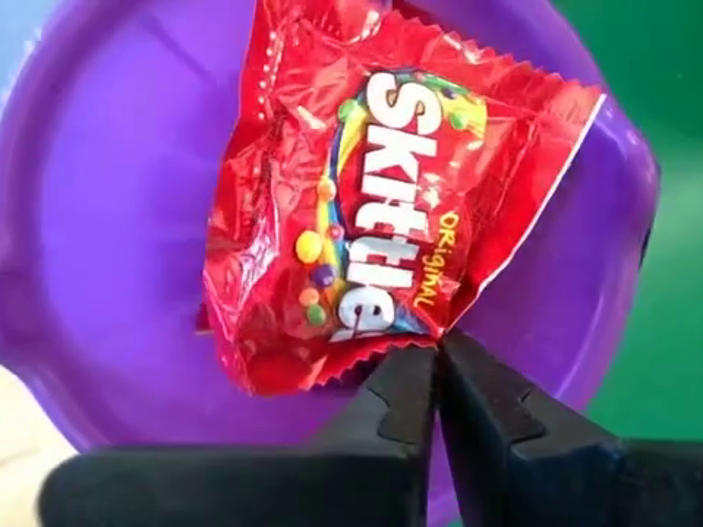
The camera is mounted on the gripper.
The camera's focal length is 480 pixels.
Input: What is the depth value of the spot at (612, 24)? Roughly is fine. Write numbers in words.
Output: twenty-three centimetres
Input: Which one is more distant from the lens: the spot at (463, 122) or the spot at (97, 297)?
Output: the spot at (97, 297)
Input: Check if the spot at (672, 252) is closer to camera than the spot at (402, 111). Yes or no?
Output: no
Input: Please report the distance between the lens and the spot at (100, 390). Roughly is fine. Write numbers in words.
Output: fourteen centimetres
Input: Find the distance between the spot at (147, 251) and the camera. Roughly is fine. Write numbers in words.
Output: seventeen centimetres
Input: what is distance between the spot at (463, 122) and the spot at (97, 297)
Roughly is fine. Write numbers in words.
Output: twelve centimetres
Input: Judging from the image, how far is the spot at (672, 252) from the spot at (402, 111)? Roughly is fine. Write numbers in words.
Output: twenty-three centimetres
